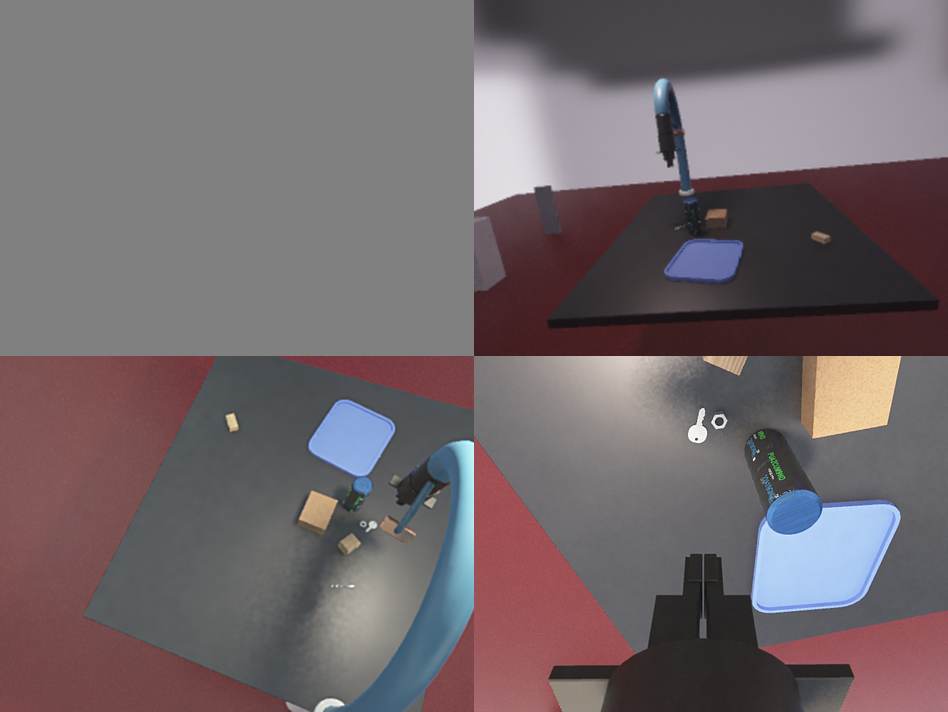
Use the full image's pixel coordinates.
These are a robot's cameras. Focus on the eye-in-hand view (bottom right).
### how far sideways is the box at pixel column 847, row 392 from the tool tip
right by 0.142 m

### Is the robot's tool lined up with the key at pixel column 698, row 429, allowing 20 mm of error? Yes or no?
yes

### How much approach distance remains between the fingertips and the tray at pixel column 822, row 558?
approximately 0.296 m

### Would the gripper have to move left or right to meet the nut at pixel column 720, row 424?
right

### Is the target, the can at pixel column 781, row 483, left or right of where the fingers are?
right

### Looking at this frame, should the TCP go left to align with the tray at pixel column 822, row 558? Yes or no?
no

